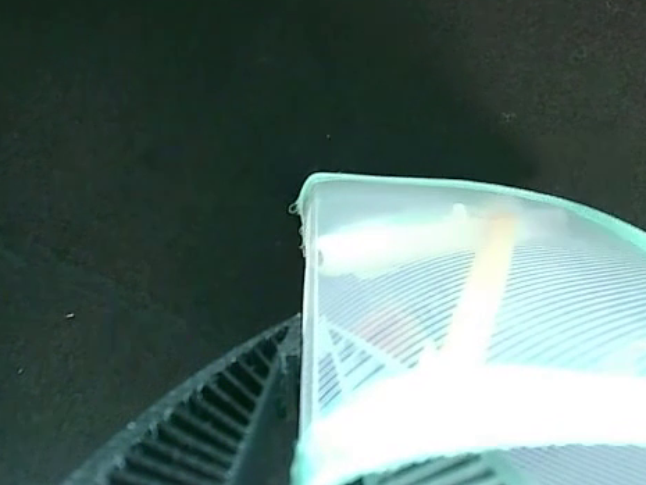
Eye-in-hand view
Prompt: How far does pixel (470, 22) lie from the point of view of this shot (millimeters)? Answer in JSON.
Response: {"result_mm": 188}

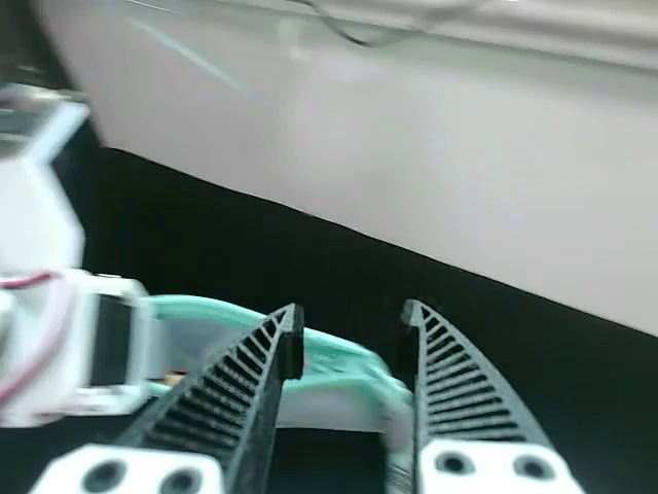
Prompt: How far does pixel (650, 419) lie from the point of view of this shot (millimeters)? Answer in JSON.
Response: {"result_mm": 370}

